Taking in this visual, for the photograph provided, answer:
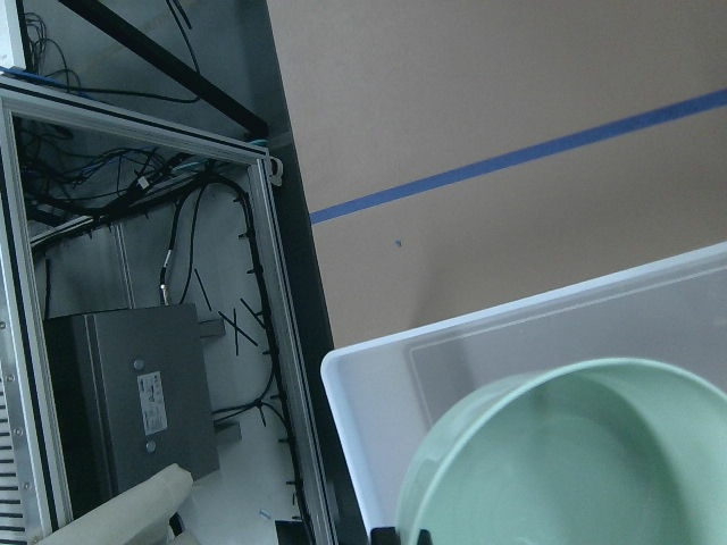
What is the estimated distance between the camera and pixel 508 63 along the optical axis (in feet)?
1.234

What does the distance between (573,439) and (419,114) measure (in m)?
0.276

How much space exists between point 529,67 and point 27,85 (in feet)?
2.802

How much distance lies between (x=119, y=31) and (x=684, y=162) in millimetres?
1163

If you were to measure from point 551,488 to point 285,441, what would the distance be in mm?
1241

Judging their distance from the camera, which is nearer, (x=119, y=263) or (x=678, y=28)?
(x=678, y=28)

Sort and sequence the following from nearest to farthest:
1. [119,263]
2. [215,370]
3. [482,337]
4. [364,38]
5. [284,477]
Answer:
[482,337] → [364,38] → [284,477] → [215,370] → [119,263]

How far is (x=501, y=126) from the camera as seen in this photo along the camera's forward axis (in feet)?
1.246

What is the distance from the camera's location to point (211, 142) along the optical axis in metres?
1.250

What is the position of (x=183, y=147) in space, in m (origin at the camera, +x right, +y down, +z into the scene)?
(-0.404, -0.288, 1.181)

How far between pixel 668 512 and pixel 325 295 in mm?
302

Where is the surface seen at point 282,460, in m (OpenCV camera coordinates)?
(-0.214, 0.483, 1.382)

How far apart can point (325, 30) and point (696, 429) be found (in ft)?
1.304

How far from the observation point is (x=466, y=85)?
0.391m

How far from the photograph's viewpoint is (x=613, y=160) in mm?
346

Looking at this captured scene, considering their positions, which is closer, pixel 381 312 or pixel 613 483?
pixel 613 483

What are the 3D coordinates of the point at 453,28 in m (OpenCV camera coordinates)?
(0.067, -0.184, 0.394)

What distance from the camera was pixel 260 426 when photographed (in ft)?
4.645

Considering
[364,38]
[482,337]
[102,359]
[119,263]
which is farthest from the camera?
[119,263]

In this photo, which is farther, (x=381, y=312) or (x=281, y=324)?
(x=281, y=324)

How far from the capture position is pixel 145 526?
85.0cm

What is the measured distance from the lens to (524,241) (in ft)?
1.231

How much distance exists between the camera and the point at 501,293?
384mm
